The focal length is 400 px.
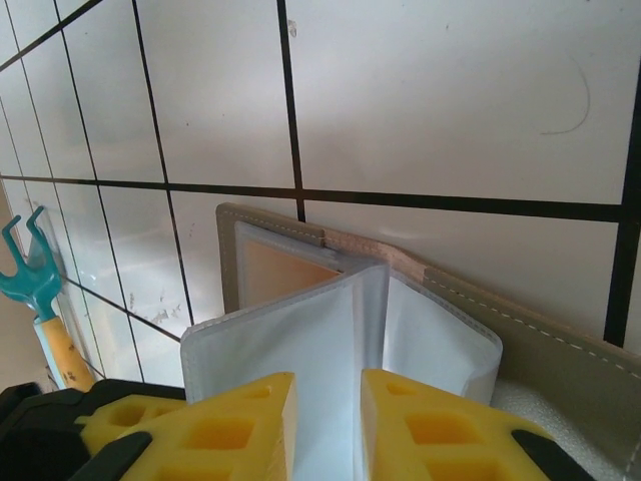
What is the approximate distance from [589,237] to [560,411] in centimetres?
4.7

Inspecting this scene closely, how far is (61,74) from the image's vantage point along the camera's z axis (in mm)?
270

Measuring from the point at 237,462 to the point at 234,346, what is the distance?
4.3 centimetres

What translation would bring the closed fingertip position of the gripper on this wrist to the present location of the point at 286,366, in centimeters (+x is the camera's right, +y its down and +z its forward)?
(-1.1, -0.1, 1.5)

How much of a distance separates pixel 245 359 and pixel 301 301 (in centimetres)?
2.1

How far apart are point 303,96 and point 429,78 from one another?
0.152ft

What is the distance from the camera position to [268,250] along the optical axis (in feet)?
0.52

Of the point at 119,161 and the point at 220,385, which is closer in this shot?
the point at 220,385

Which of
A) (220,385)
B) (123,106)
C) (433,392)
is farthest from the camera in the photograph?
(123,106)

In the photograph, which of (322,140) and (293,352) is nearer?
(293,352)

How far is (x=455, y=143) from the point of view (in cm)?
10.5

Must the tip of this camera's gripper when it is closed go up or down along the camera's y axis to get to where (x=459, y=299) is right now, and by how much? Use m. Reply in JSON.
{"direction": "up", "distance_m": 0.019}

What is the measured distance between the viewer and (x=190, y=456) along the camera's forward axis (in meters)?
0.06

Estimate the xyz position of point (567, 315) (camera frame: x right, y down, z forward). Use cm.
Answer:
(6.2, 1.8, 9.8)

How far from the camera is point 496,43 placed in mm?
93

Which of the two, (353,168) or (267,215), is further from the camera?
(267,215)

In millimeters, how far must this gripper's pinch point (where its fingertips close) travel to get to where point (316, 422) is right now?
37

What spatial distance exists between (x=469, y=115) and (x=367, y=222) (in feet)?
0.15

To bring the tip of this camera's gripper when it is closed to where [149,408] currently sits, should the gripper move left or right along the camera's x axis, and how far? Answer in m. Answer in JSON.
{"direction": "left", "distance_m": 0.060}

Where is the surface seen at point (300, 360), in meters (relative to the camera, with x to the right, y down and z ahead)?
(-0.005, 0.032, 0.110)

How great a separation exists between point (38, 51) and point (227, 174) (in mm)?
227

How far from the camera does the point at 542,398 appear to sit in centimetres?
10.5

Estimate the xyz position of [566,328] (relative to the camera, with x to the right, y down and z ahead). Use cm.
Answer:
(6.2, 2.1, 9.8)

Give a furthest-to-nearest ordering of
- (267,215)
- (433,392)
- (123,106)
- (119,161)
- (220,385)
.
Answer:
1. (119,161)
2. (123,106)
3. (267,215)
4. (220,385)
5. (433,392)

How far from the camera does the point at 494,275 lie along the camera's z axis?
0.11 metres

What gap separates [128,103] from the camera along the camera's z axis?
21.8 cm

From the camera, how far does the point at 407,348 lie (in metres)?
0.13
